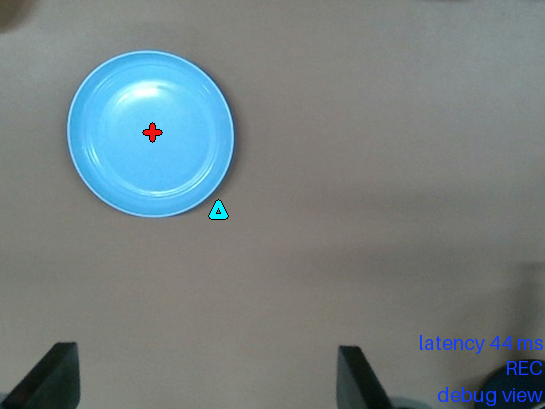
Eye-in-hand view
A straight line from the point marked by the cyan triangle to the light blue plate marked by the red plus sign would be 5.0 inches long.
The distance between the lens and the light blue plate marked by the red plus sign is 20.9 inches.
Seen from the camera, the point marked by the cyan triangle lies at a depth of 22.3 inches.
